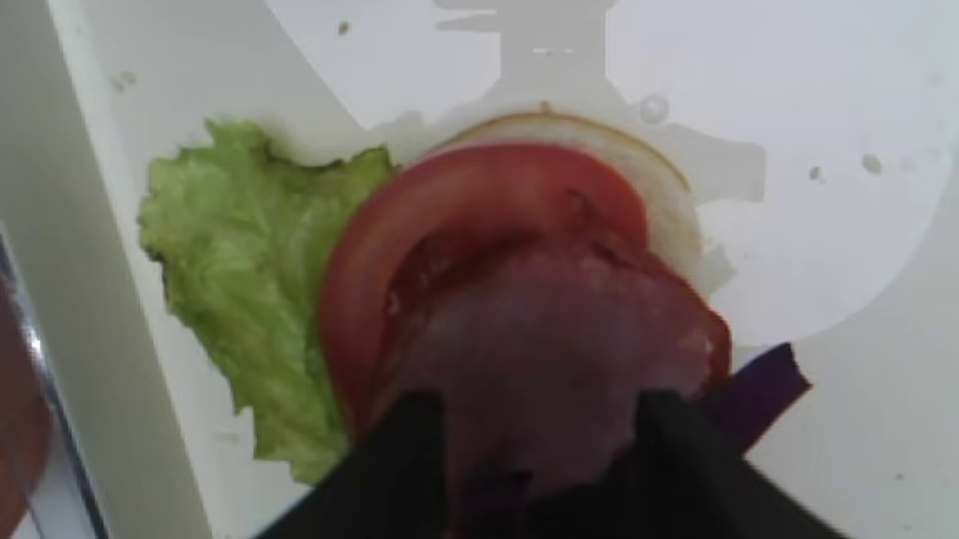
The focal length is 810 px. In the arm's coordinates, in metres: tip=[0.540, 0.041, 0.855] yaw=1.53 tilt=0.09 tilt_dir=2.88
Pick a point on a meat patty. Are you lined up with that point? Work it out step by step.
Meat patty: pixel (569, 341)
Spot straight below the gripper: (538, 395)
Offset right in the image ≈ 0.005 m
Offset up in the image ≈ 0.010 m
Image right, in the arm's axes = (cos(yaw), sin(yaw)) = (cos(1.53), sin(1.53)) = (0.041, 0.999)
Image up, in the arm's axes = (-sin(yaw), cos(yaw)) = (-0.999, 0.041)
Move = offset right × image right + offset up × image up = 0.005 × (0.041, 0.999) + 0.010 × (-0.999, 0.041) = (-0.010, 0.005) m
New position = tip + move = (0.540, 0.041) + (-0.010, 0.005) = (0.530, 0.046) m
Length of the move = √((-0.010)² + 0.005²) = 0.011 m
Lined up (within 0.02 m)? 0.011 < 0.02, so yes
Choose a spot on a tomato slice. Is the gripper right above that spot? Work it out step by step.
Tomato slice: pixel (401, 234)
Spot straight below the gripper: (538, 395)
Offset right in the image ≈ -0.023 m
Offset up in the image ≈ 0.027 m
Image right, in the arm's axes = (cos(yaw), sin(yaw)) = (cos(1.53), sin(1.53)) = (0.041, 0.999)
Image up, in the arm's axes = (-sin(yaw), cos(yaw)) = (-0.999, 0.041)
Move = offset right × image right + offset up × image up = -0.023 × (0.041, 0.999) + 0.027 × (-0.999, 0.041) = (-0.028, -0.022) m
New position = tip + move = (0.540, 0.041) + (-0.028, -0.022) = (0.512, 0.019) m
Length of the move = √((-0.028)² + (-0.022)²) = 0.036 m
Lined up (within 0.02 m)? 0.036 ≥ 0.02, so no
